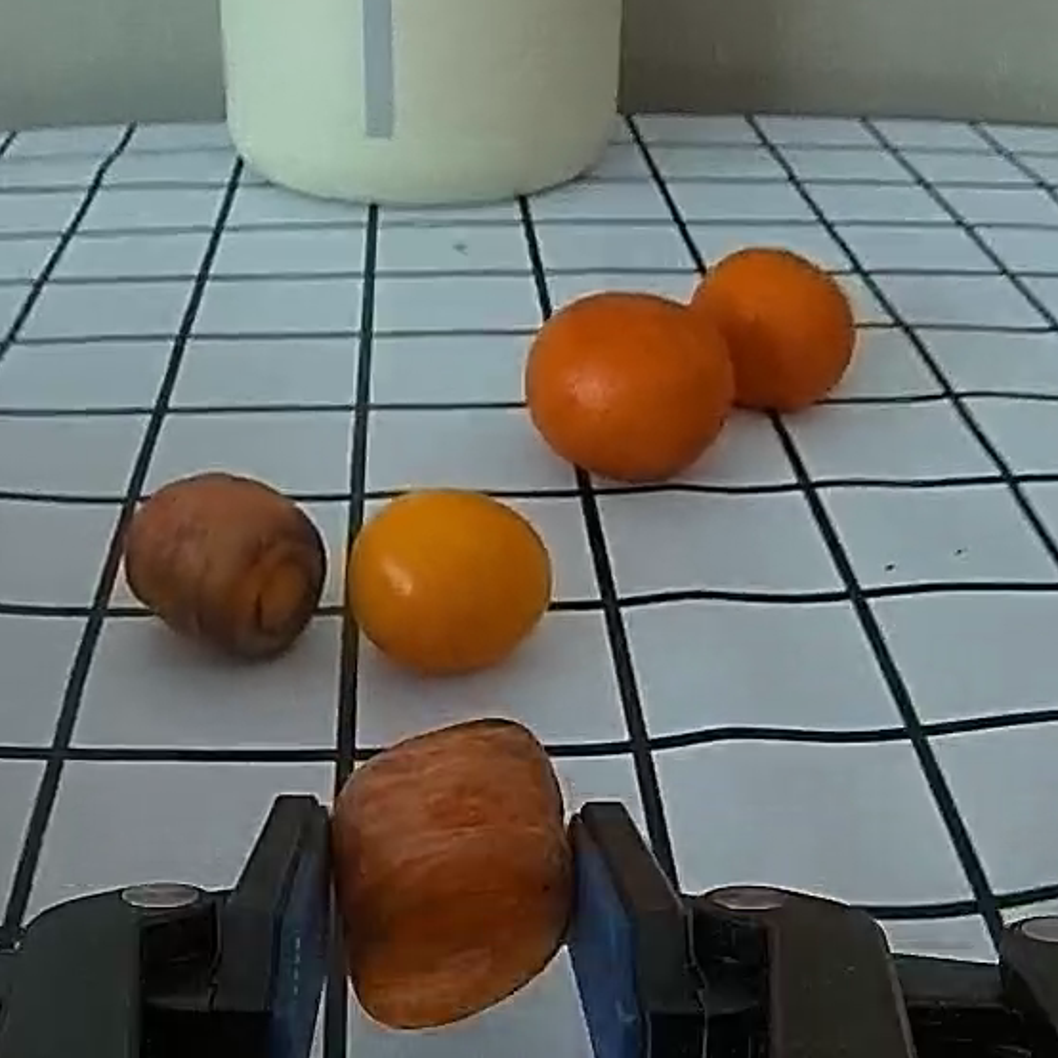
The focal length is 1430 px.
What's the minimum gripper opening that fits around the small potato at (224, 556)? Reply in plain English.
The span of the small potato at (224, 556) from edge to edge is 35 mm.
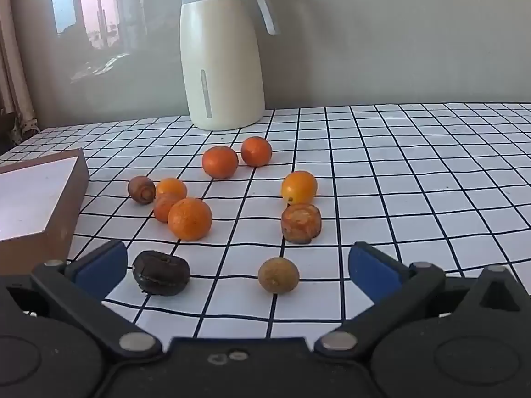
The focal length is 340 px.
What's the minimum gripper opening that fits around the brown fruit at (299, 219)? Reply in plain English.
The span of the brown fruit at (299, 219) from edge to edge is 34 mm.
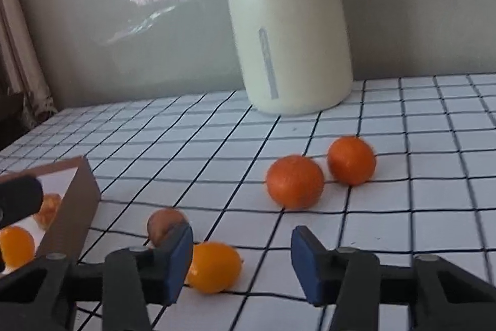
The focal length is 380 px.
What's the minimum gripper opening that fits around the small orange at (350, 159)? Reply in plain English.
The span of the small orange at (350, 159) from edge to edge is 36 mm.
